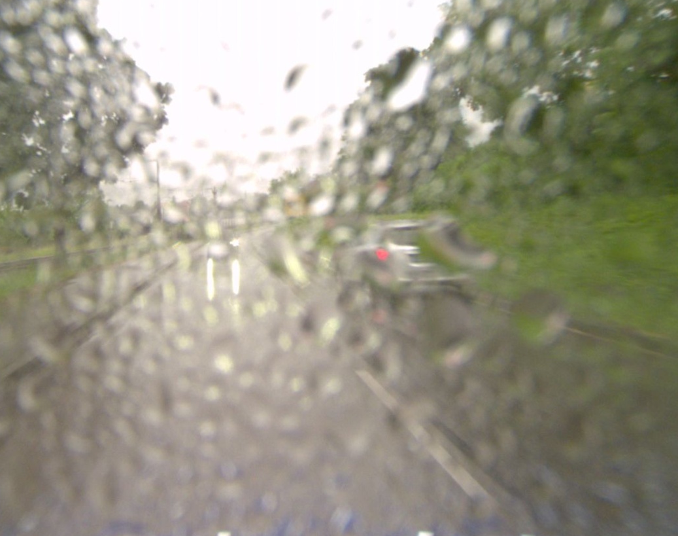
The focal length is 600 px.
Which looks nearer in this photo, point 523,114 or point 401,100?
point 523,114

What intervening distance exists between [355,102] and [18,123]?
32960 millimetres

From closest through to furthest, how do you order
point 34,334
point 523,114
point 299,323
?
point 34,334 → point 299,323 → point 523,114

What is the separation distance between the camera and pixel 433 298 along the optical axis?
851cm

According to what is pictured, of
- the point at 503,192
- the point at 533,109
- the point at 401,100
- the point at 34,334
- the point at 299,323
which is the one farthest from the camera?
the point at 401,100

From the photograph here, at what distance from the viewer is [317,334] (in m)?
9.07

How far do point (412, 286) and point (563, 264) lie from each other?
4.52 m

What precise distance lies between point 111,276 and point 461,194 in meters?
21.8

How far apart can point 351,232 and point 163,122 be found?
51.6ft

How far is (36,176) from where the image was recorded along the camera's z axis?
16.5 m

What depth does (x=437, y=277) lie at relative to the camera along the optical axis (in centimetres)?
867

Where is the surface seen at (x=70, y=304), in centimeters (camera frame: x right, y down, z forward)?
(-545, 75, 1124)

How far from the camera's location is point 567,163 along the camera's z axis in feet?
81.4

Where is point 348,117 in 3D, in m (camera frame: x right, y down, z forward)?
(0.28, -11.56, 46.06)

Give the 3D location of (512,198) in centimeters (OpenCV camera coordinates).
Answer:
(733, -317, 2842)

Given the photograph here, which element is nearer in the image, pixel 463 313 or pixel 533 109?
pixel 463 313

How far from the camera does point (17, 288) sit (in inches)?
462

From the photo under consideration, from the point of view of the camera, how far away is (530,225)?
16581 mm

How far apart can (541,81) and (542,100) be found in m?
3.11

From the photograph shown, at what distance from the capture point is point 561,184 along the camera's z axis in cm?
2451

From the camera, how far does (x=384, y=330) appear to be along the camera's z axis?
971cm

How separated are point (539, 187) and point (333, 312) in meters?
16.9

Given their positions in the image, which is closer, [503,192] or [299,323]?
[299,323]
